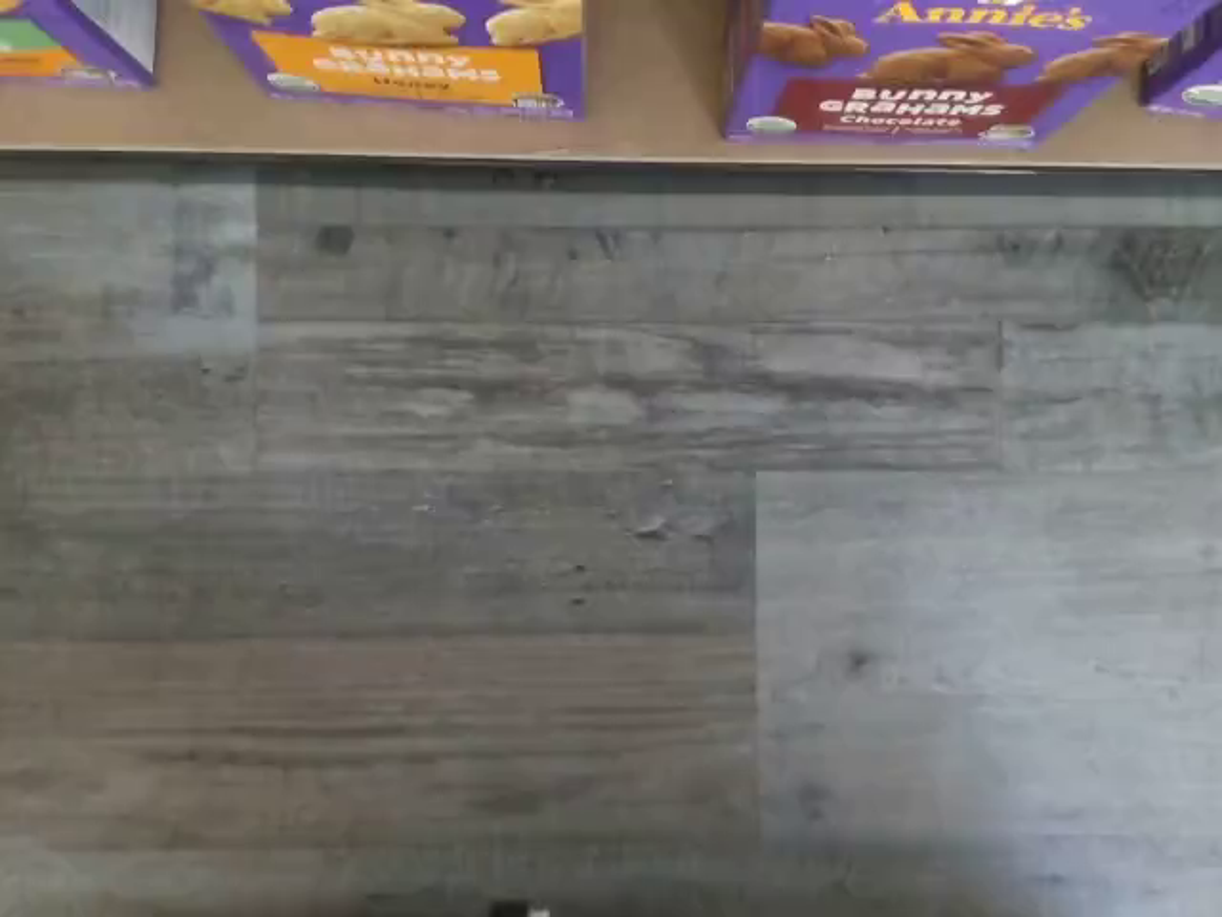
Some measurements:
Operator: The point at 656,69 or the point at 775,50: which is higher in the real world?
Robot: The point at 775,50.
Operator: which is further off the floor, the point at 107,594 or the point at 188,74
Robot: The point at 188,74.
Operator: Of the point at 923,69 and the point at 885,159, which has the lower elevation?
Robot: The point at 885,159.
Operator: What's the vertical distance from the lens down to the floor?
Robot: About 0.576m.
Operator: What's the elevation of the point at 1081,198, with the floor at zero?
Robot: About 0.000m.
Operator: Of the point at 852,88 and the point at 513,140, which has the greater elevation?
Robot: The point at 852,88.
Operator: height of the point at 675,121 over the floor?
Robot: About 0.067m.
